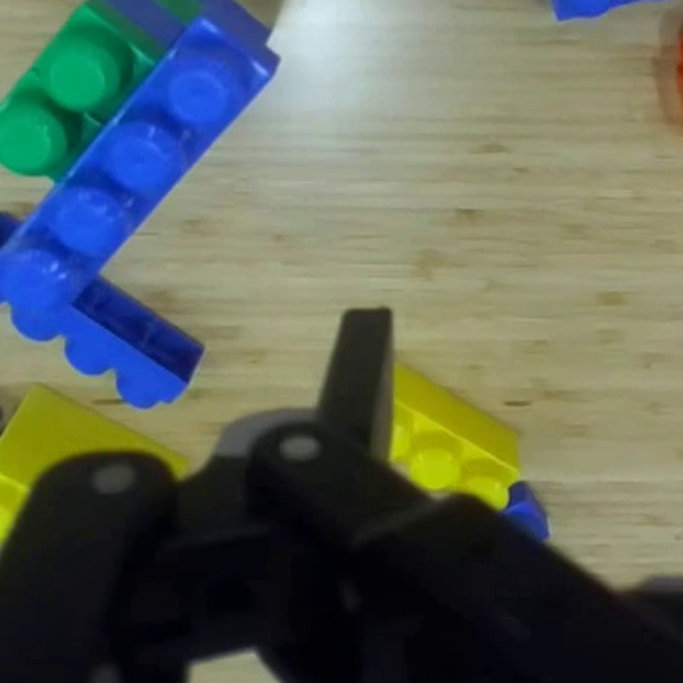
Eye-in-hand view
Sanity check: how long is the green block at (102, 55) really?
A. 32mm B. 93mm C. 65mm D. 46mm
C
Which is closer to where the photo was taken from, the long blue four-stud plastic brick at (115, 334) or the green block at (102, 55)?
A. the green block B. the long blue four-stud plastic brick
A
